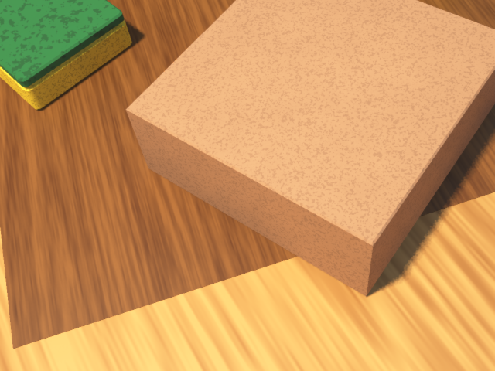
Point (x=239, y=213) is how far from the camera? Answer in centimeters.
It's 28.6cm away.
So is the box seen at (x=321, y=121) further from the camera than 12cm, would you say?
yep
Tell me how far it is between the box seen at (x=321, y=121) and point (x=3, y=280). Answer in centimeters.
Somewhere around 15.6cm.
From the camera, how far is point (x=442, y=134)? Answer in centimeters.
Point (x=442, y=134) sits about 25.5cm away.
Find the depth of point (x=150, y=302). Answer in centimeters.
About 27.7cm from the camera.
